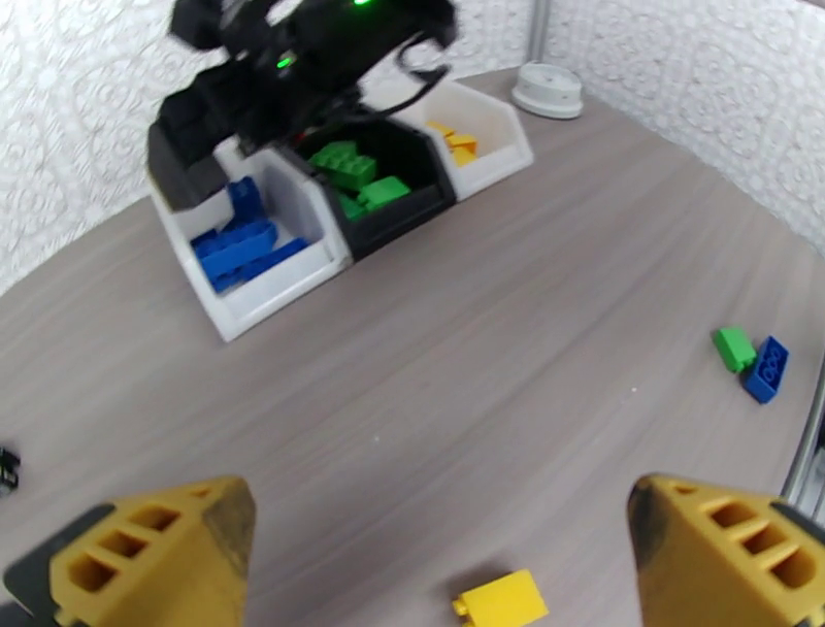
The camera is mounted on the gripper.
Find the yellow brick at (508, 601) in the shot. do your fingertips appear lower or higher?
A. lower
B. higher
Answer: B
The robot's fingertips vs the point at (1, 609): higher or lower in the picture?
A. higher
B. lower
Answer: A
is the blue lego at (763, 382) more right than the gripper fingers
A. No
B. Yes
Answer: B
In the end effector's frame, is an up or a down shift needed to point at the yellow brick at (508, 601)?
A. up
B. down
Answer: B
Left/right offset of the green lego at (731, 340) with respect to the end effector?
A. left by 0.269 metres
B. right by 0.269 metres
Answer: B
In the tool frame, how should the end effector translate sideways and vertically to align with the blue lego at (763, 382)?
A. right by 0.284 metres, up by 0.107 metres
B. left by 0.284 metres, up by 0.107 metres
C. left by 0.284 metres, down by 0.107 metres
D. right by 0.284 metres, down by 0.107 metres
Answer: D
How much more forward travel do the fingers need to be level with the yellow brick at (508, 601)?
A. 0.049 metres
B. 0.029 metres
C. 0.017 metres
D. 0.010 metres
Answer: B
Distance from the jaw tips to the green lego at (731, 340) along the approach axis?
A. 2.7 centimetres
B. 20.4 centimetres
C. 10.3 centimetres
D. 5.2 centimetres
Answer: B
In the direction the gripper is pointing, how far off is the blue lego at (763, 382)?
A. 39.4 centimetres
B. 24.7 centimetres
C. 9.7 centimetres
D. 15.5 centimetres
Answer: D
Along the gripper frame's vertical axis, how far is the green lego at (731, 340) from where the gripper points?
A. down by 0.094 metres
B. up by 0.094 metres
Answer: A
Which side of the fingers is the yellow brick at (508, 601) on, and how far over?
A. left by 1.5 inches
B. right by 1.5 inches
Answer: B
